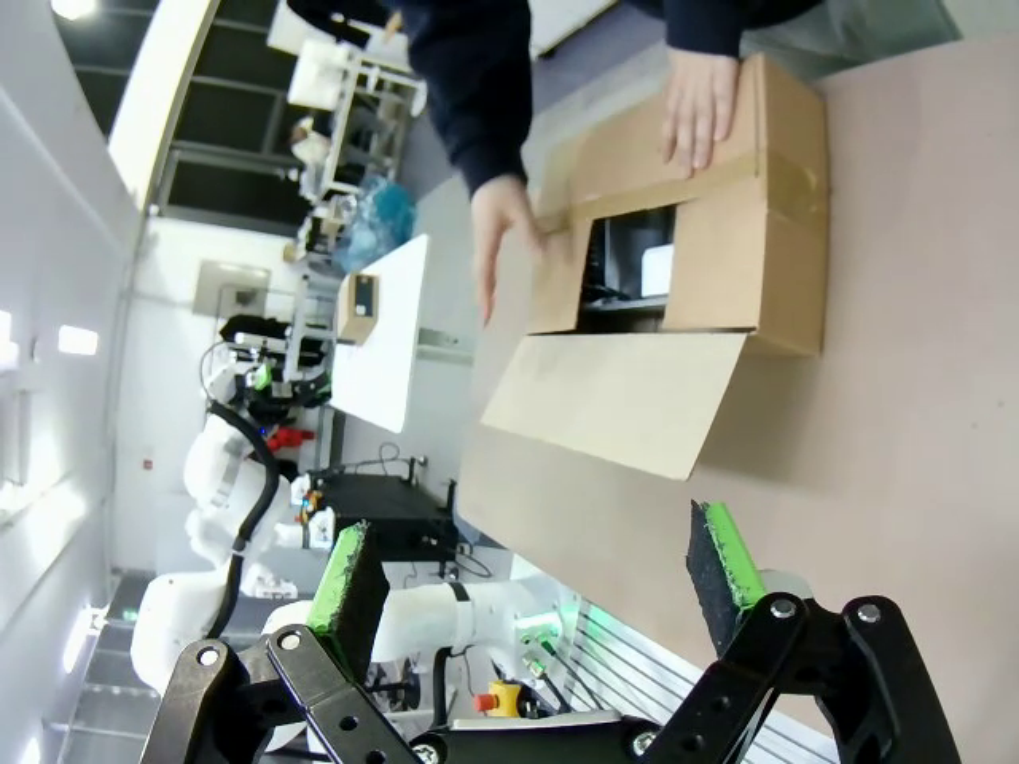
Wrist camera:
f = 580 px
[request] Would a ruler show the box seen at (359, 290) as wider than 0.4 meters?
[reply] No
